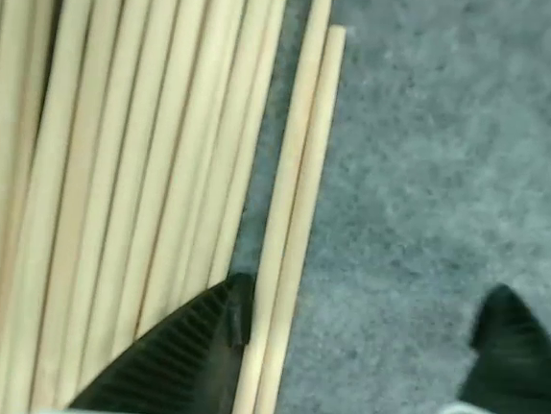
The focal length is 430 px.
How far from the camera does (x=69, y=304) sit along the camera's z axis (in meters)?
0.119

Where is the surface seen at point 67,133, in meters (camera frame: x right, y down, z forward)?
(-0.053, -0.019, 0.112)

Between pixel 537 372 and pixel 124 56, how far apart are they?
11.6cm

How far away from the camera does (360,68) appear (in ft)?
0.369

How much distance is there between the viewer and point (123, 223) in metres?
0.116

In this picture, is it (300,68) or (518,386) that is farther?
(300,68)

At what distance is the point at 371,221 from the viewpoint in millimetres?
118

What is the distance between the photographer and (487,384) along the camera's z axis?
82mm

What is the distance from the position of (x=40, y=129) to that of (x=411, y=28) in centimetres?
9.9

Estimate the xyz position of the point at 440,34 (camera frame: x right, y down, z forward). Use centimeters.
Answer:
(4.3, -4.5, 11.2)

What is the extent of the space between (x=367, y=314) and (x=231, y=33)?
0.084 m

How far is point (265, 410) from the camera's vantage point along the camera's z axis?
0.124m

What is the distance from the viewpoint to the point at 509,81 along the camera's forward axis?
0.114m

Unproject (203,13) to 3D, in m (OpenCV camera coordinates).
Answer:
(-0.018, -0.049, 0.109)

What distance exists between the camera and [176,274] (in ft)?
0.391

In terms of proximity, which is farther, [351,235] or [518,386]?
[351,235]

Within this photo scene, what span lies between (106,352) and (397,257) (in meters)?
0.084

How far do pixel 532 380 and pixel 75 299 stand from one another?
0.358 feet

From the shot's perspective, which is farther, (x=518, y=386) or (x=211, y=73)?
(x=211, y=73)

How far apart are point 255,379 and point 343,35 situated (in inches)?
3.78

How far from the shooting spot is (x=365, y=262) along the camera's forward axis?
120 mm
